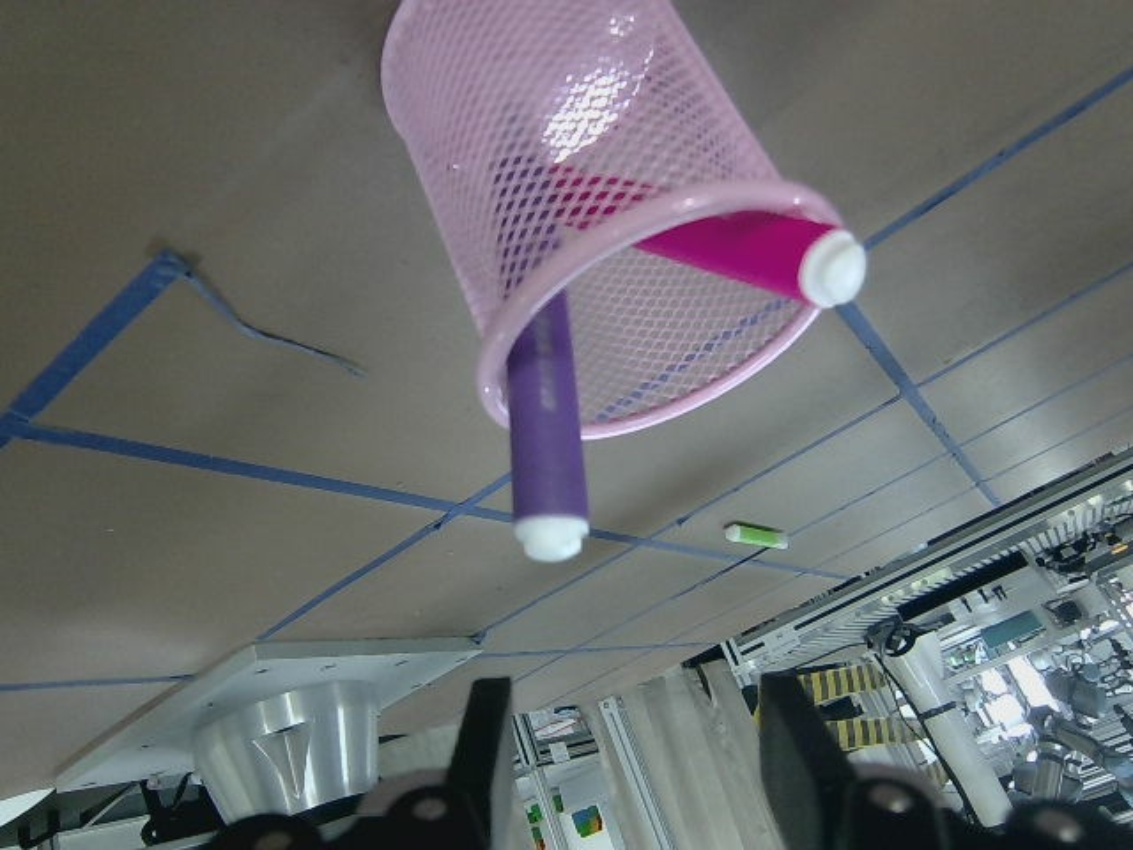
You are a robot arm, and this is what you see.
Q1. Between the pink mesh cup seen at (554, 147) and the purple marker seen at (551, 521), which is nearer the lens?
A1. the purple marker

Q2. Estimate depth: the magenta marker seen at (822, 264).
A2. approx. 15.4 centimeters

